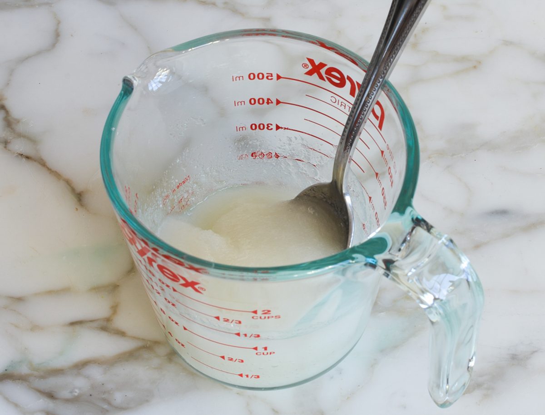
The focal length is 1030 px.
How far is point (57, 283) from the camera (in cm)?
41.3
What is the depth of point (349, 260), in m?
0.317
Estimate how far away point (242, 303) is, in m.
0.332
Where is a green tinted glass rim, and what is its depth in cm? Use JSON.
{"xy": [279, 270], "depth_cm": 31.5}
